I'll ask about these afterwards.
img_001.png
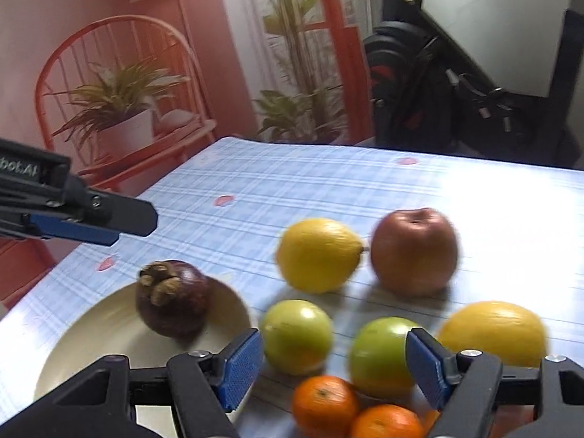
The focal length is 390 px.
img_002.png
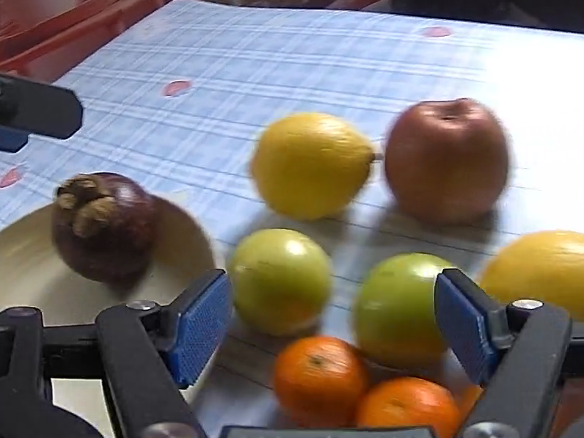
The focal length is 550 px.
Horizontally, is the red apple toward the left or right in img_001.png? Right.
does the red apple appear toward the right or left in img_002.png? Right.
